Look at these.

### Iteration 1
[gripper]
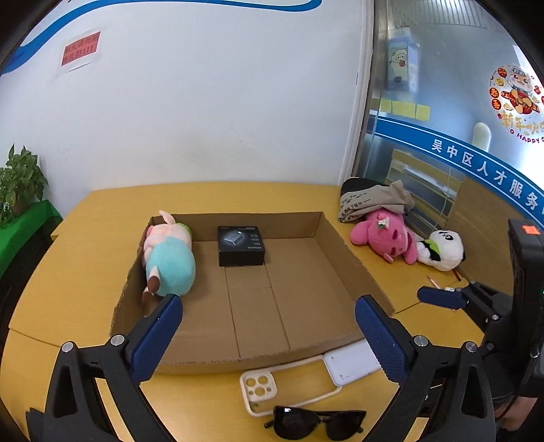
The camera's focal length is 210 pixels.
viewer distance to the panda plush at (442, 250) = 19 inches
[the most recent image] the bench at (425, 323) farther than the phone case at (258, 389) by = 4 inches
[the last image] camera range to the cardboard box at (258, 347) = 12 inches

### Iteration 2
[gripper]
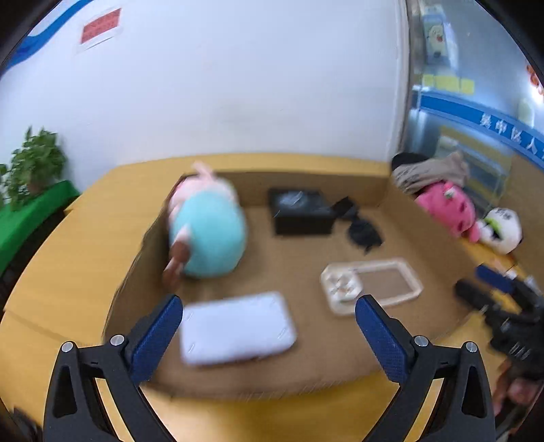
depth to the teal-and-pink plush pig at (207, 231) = 8 inches
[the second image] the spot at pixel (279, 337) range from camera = 7 inches
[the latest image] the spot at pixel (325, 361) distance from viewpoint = 7 inches
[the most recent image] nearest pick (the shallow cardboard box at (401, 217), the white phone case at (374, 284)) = The white phone case
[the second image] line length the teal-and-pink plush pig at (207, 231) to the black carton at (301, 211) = 7 inches
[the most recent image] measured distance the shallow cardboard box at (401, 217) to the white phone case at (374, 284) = 8 inches
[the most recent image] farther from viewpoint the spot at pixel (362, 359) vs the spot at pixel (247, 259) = The spot at pixel (247, 259)
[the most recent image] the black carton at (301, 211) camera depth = 13 inches
